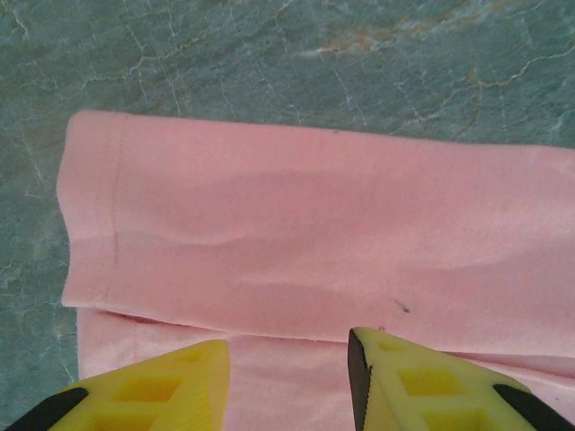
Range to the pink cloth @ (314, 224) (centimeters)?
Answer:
Roughly 14.9 cm.
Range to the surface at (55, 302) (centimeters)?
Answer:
Roughly 16.5 cm.
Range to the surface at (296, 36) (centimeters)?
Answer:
Roughly 14.7 cm.
